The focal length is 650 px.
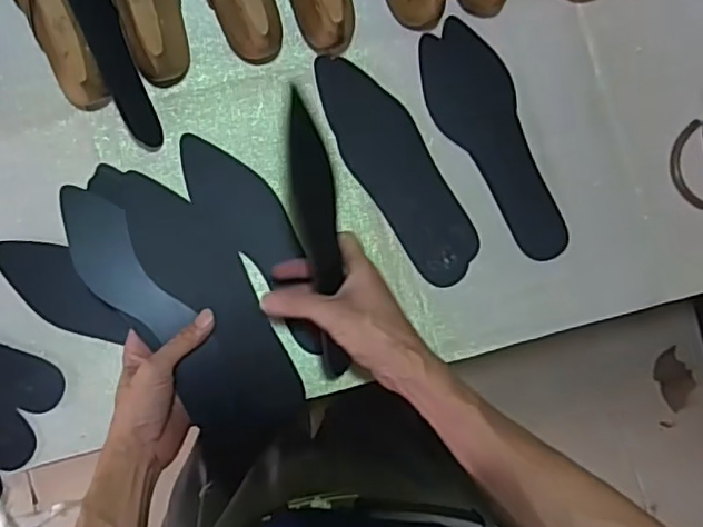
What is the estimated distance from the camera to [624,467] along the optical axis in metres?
1.60

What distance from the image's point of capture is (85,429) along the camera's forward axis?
635mm

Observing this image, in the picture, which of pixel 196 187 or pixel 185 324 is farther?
pixel 196 187

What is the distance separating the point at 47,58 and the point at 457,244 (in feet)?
1.54

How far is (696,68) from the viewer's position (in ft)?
2.50

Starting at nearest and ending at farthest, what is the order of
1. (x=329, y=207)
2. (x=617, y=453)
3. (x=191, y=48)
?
1. (x=329, y=207)
2. (x=191, y=48)
3. (x=617, y=453)

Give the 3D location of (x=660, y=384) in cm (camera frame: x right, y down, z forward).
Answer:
(67.5, 26.2, 159.3)

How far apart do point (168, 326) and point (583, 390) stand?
1240mm

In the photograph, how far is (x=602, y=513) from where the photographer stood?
1.435 ft

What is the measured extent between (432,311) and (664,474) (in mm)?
1154

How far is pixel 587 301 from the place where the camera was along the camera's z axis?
72.9 cm

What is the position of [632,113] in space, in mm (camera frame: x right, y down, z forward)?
(300, -166, 751)

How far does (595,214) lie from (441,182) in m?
0.17

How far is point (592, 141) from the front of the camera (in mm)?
748

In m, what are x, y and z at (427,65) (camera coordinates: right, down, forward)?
(0.080, -0.217, 0.712)

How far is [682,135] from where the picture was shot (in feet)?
2.46

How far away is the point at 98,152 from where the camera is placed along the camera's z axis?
0.65m

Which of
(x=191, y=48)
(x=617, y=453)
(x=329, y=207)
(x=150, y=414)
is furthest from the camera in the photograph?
(x=617, y=453)

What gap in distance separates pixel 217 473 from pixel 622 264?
0.47 m

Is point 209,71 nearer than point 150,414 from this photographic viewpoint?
No

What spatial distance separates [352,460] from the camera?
0.63 metres

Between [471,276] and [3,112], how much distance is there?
0.52m

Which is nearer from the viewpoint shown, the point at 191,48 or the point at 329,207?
the point at 329,207
